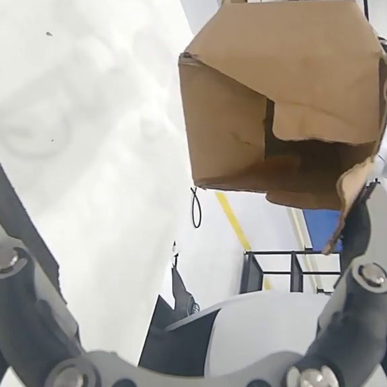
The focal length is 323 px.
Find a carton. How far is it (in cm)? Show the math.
Position in the image: (296, 77)
Edge pixels: (178, 69), (386, 120)
Span in pixels = √((386 - 178)² + (120 - 69)²) = 214 px
True span ≈ 8.6 cm
Depth = focal length × true span / span in pixels = 323 × 8.6 / 214 = 13.0 cm
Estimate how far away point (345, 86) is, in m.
0.123
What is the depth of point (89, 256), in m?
0.334
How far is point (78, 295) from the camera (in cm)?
31.4
